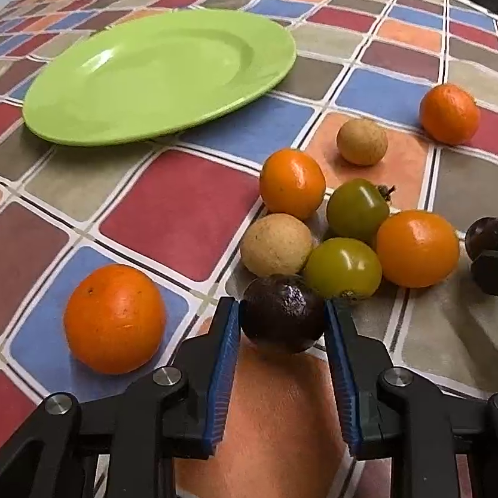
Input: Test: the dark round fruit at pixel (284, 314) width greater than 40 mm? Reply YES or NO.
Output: NO
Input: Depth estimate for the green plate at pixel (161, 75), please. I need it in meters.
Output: 0.264 m
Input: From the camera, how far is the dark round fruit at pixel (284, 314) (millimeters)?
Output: 111 mm
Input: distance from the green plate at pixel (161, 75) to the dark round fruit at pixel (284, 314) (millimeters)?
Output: 229 mm
